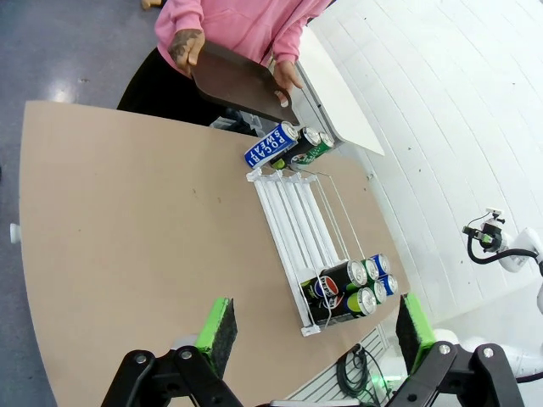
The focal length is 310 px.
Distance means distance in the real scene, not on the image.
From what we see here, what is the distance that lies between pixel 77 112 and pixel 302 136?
1.609 feet

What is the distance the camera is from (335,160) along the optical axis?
1.074 metres

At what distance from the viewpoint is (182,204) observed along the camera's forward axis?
54.0 cm

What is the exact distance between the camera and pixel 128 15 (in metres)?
2.007

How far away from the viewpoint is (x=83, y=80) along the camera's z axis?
1509 millimetres

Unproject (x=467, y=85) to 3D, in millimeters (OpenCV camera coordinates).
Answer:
(1265, -873, 1614)

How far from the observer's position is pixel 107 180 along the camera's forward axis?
44.8 centimetres

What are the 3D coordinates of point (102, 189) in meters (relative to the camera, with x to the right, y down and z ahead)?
(-0.277, -0.045, 0.435)

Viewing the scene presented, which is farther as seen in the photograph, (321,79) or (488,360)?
(321,79)

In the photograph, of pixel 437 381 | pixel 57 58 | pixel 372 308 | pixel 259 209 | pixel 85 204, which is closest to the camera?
pixel 437 381

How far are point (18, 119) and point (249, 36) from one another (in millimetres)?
1291

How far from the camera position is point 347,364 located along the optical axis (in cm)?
88.3

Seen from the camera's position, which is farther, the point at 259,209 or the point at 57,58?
the point at 57,58

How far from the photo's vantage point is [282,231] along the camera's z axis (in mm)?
693

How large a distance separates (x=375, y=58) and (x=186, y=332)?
2340mm

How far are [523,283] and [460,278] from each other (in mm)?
430

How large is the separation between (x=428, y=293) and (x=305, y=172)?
4.762 feet

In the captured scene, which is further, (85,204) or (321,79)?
(321,79)

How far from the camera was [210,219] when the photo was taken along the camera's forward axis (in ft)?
1.876

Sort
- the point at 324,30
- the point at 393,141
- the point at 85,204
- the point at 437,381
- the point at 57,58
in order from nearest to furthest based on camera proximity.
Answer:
the point at 437,381 → the point at 85,204 → the point at 57,58 → the point at 393,141 → the point at 324,30

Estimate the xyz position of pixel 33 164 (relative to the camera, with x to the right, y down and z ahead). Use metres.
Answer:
(-0.369, -0.082, 0.359)

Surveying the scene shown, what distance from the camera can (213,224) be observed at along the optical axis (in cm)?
57.1

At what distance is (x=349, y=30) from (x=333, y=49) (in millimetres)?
225
